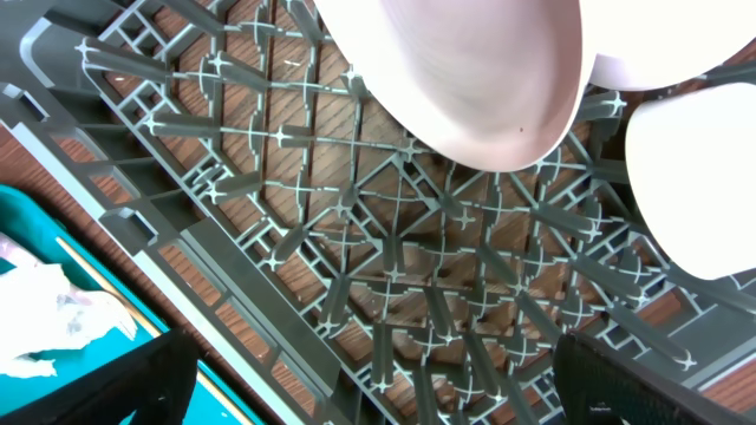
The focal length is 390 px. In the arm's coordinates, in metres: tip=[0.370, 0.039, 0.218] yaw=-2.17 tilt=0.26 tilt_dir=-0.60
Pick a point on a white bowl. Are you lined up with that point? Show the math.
White bowl: pixel (474, 82)
Spot straight below the gripper: (376, 210)
Offset right in the picture ≈ 0.049 m
Offset up in the picture ≈ 0.082 m
Picture right, in the arm's axes = (cos(yaw), sin(yaw)) = (cos(-2.17), sin(-2.17)) = (-0.564, -0.826)
Picture up, in the arm's axes = (-sin(yaw), cos(yaw)) = (0.826, -0.564)
Move = offset right × picture right + offset up × picture up = 0.049 × (-0.564, -0.826) + 0.082 × (0.826, -0.564) = (0.040, -0.087) m
Goal = tip + move = (0.370, 0.039) + (0.040, -0.087) = (0.410, -0.048) m
Length of the move = √(0.040² + (-0.087)²) = 0.096 m
Lined up (within 0.02 m)? 0.096 ≥ 0.02, so no
